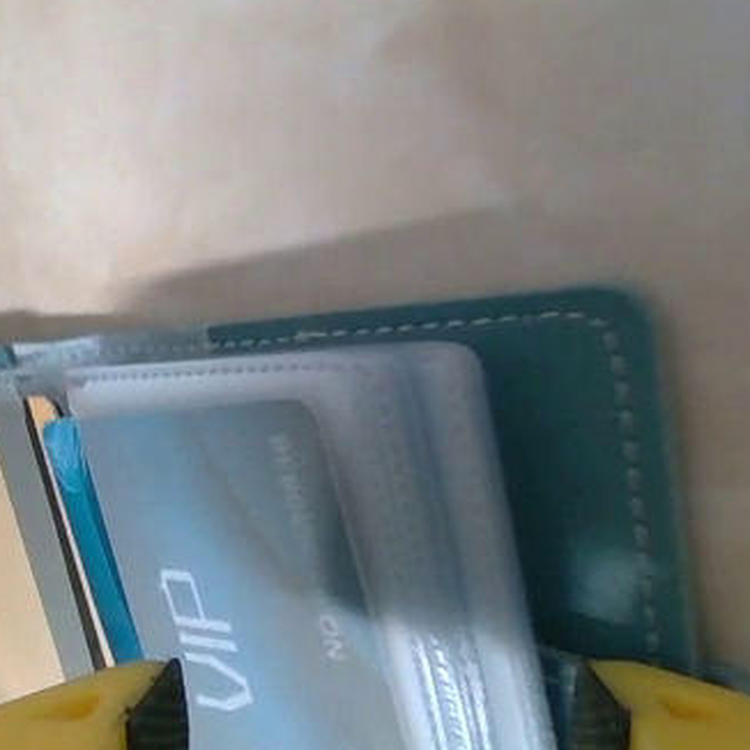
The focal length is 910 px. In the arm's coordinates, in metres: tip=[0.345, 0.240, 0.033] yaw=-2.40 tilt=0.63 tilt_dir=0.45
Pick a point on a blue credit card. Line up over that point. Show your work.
Blue credit card: pixel (219, 502)
Spot straight below the gripper: (417, 672)
Offset right in the image ≈ -0.028 m
Offset up in the image ≈ 0.014 m
Image right, in the arm's axes = (cos(yaw), sin(yaw)) = (cos(-2.40), sin(-2.40)) = (-0.737, -0.675)
Image up, in the arm's axes = (-sin(yaw), cos(yaw)) = (0.675, -0.737)
Move = offset right × image right + offset up × image up = -0.028 × (-0.737, -0.675) + 0.014 × (0.675, -0.737) = (0.030, 0.009) m
New position = tip + move = (0.345, 0.240) + (0.030, 0.009) = (0.375, 0.249) m
Length of the move = √(0.030² + 0.009²) = 0.031 m
Lined up before the move (within 0.02 m)? 0.031 ≥ 0.02, so no
